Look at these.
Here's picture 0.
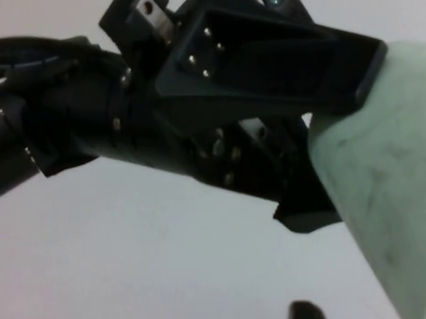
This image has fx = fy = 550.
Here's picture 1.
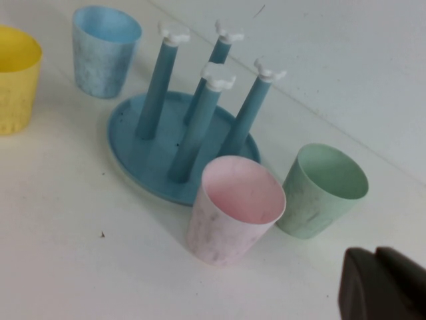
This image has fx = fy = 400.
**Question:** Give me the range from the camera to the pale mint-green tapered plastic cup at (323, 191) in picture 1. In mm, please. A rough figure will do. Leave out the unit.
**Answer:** 380

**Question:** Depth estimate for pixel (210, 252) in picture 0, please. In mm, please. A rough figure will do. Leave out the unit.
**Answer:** 703

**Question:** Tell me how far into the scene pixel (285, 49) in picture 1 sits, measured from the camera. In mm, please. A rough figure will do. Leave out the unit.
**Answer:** 635

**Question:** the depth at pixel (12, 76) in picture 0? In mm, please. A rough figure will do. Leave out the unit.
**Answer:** 307

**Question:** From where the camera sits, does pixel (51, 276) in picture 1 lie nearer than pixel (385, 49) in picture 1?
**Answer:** Yes.

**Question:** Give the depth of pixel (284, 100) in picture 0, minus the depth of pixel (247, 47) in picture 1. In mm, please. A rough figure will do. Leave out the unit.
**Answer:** -486

